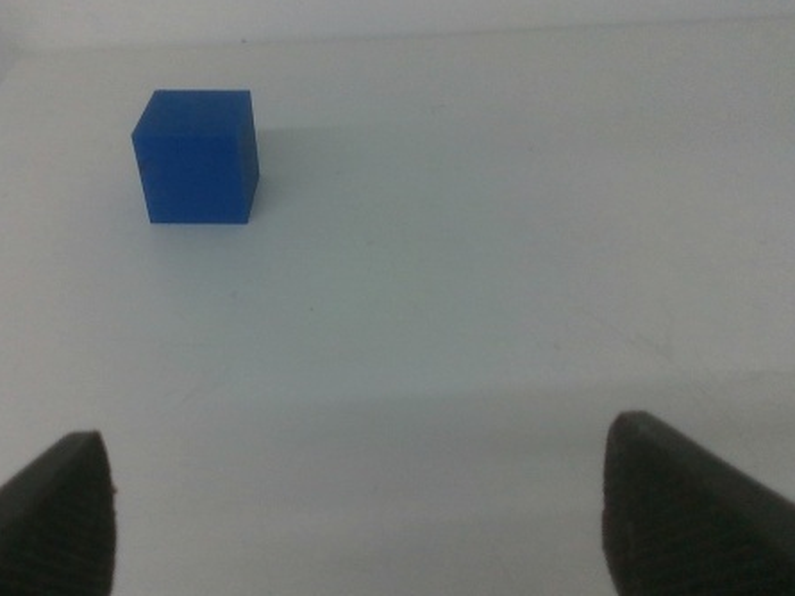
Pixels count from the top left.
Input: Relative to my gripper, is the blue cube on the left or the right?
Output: left
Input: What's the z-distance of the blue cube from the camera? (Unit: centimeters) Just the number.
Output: 37.0
